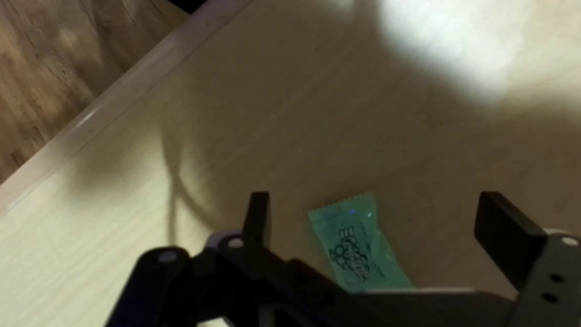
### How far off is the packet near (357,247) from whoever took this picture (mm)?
approximately 199 mm

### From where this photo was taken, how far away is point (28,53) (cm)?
approximately 114.8 cm

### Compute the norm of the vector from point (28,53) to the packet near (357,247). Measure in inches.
approximately 50.8 in

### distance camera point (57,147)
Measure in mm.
approximately 251 mm

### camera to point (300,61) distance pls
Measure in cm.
approximately 20.6 cm

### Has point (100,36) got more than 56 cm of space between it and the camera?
yes

